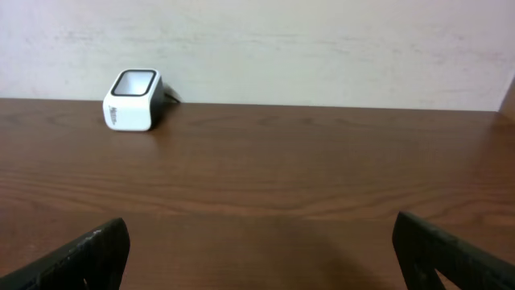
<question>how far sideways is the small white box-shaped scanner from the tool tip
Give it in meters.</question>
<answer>0.220 metres left</answer>
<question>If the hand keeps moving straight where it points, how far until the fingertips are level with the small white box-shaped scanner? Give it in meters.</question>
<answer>0.388 metres</answer>
